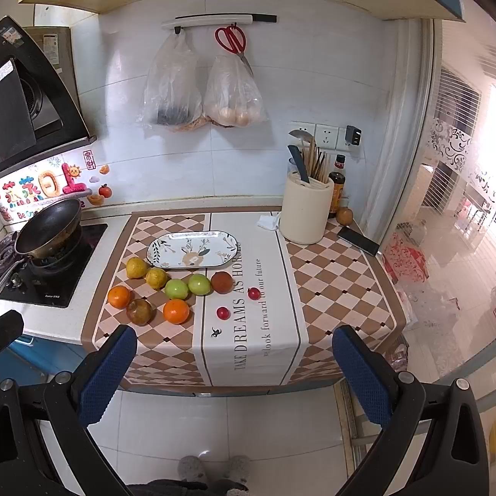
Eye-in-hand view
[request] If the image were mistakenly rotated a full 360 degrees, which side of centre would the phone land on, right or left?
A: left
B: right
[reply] B: right
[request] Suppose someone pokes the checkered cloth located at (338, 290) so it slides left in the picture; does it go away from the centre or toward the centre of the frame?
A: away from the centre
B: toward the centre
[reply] B: toward the centre
